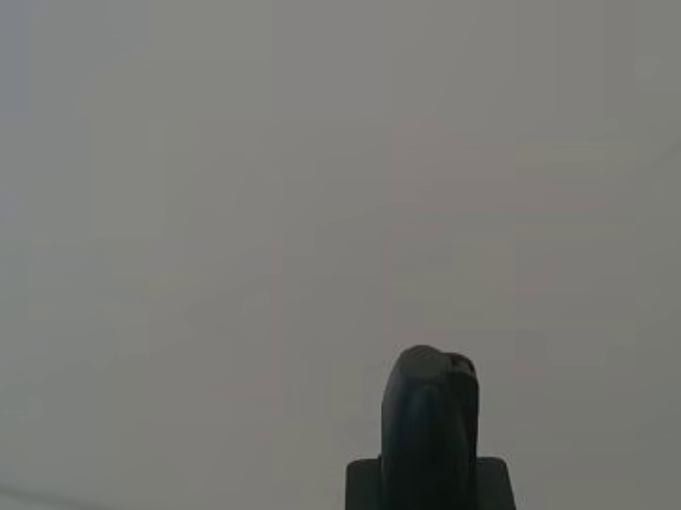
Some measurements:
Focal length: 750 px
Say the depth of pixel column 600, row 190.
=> 52.9 cm.
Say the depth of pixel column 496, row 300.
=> 56.6 cm.
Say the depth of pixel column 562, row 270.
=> 54.5 cm.
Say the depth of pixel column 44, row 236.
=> 69.9 cm.
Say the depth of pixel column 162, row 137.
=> 64.2 cm.
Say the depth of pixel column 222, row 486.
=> 67.8 cm.
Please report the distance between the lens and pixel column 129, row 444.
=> 70.7 cm.
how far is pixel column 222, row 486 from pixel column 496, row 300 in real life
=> 30.9 cm.
